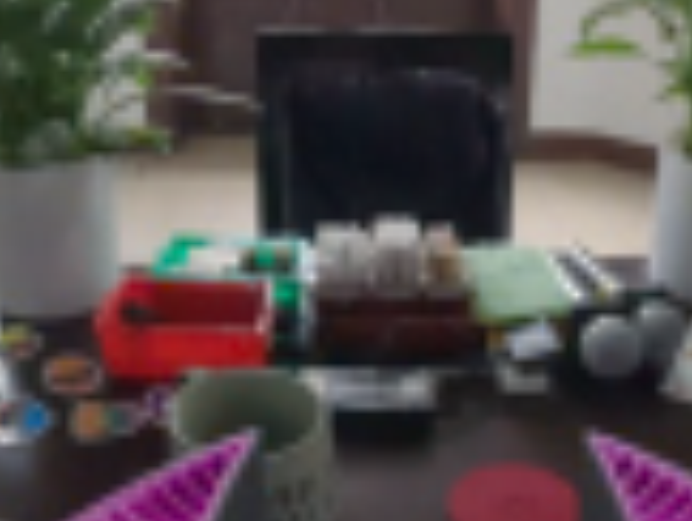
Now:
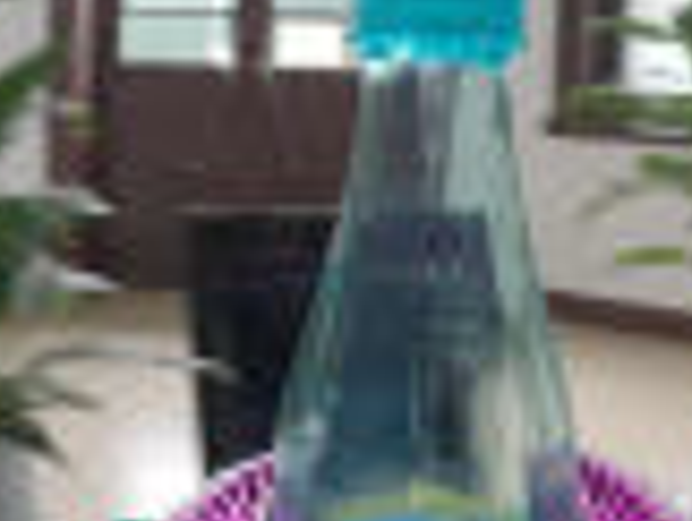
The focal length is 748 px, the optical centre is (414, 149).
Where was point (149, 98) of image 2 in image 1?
out of view
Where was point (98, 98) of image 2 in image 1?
out of view
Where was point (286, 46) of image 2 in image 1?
out of view
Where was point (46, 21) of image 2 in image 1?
out of view
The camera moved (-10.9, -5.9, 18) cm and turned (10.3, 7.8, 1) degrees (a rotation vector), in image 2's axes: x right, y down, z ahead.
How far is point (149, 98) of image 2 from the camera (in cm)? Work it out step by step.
Same point in image 1: out of view, so can't triangulate
Estimated depth ≈ 350.3 cm
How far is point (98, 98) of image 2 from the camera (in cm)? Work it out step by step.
Same point in image 1: out of view, so can't triangulate
Estimated depth ≈ 344.7 cm
